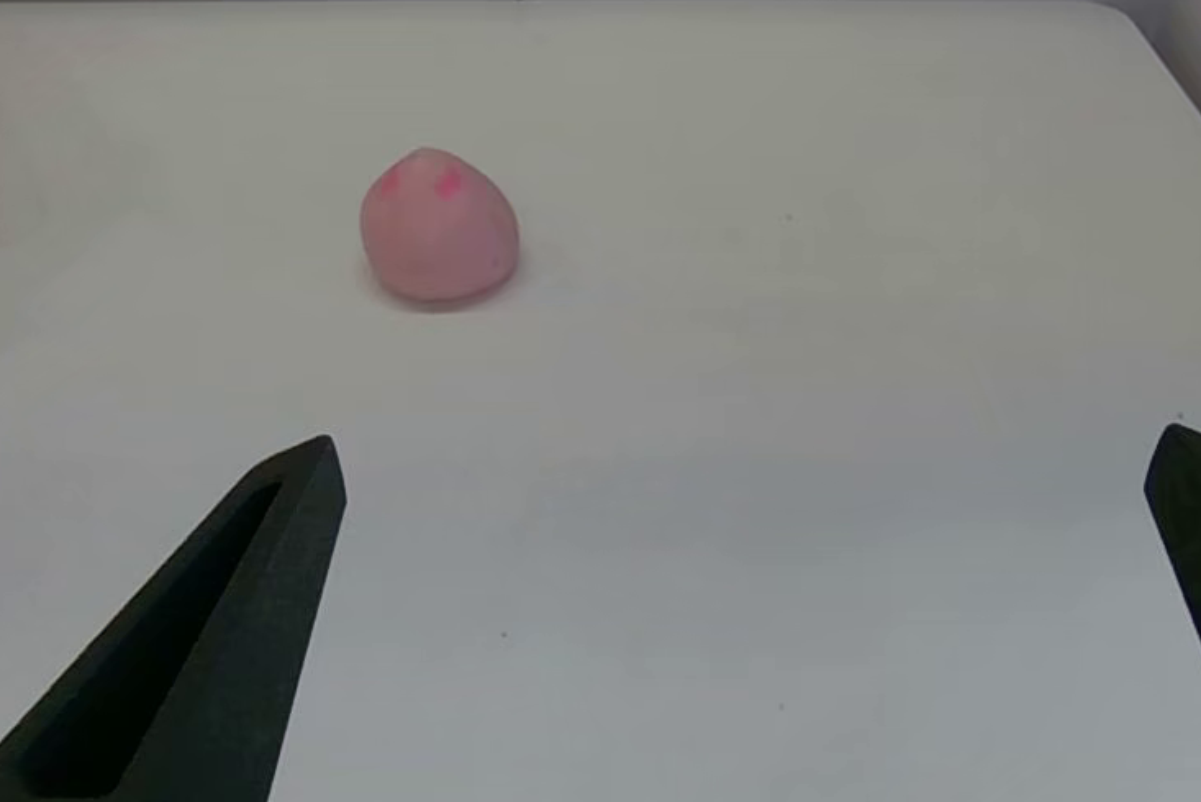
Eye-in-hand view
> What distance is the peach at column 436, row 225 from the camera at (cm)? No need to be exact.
The peach at column 436, row 225 sits about 41 centimetres away.
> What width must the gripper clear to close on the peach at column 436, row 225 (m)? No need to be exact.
0.06 metres
